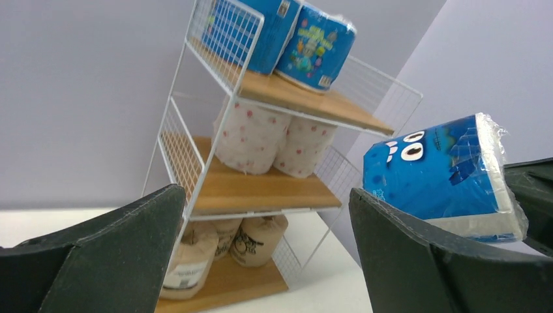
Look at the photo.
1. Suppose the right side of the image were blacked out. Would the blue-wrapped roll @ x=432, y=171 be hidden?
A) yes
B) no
A
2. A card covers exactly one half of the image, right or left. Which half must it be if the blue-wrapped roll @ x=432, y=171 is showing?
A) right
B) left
B
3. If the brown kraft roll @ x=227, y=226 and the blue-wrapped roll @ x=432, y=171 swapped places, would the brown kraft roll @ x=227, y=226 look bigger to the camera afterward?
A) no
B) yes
B
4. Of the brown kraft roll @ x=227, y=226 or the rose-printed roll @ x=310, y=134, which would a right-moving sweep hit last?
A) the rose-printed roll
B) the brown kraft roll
A
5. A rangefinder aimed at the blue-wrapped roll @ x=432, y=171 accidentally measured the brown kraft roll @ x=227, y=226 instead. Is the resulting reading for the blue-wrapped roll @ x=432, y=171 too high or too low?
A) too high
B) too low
A
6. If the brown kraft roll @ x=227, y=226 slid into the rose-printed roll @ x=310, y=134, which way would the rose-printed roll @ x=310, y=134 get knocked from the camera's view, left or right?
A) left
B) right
B
